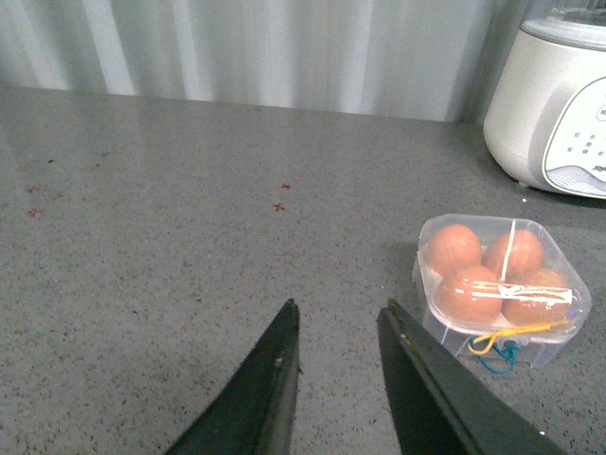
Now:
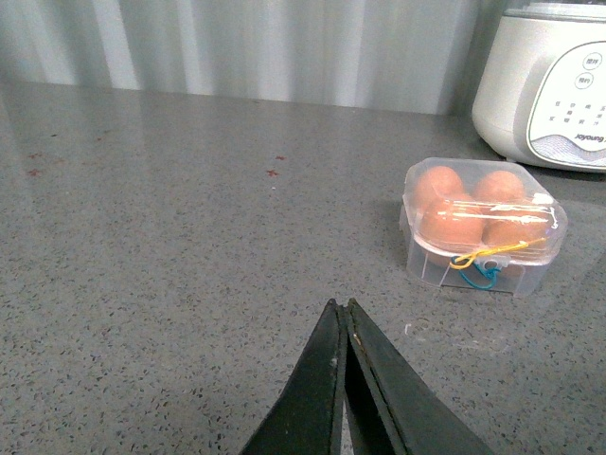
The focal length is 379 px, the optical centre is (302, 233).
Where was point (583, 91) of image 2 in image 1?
[603, 123]
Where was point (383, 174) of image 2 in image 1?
[392, 206]
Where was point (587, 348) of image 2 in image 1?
out of view
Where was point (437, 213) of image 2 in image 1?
[455, 291]
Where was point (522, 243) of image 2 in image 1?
[544, 325]
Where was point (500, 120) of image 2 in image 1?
[514, 146]
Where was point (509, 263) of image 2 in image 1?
[530, 342]
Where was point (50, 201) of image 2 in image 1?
[52, 251]
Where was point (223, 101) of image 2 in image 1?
[224, 109]
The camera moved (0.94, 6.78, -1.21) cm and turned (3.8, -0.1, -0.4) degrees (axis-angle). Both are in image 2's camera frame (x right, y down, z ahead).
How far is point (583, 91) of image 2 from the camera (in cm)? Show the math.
Same point in image 1: (603, 123)
Lens distortion: small
Without the rotation = (603, 123) rotated by (-3.8, 0.1, 0.4) degrees = (600, 152)
Shift in y = 152 - 91 = 61 px
Pixels from centre = 152 - 233 = -81 px
Depth = (focal length × move down - pixels from centre × move ahead) / shift = (379 × 6.78 - (-81) × (-1.21)) / 61 = (2569.62 - 98.01) / 61 = 2471.61 / 61 = 40.5 cm
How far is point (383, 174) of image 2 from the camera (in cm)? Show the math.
Same point in image 1: (392, 206)
Lens distortion: small
Without the rotation = (392, 206) rotated by (-3.8, 0.1, 0.4) degrees = (393, 232)
Shift in y = 232 - 174 = 58 px
Pixels from centre = 232 - 233 = -1 px
Depth = (focal length × move down - pixels from centre × move ahead) / shift = (379 × 6.78 - (-1) × (-1.21)) / 58 = (2569.62 - 1.21) / 58 = 2568.41 / 58 = 44.3 cm
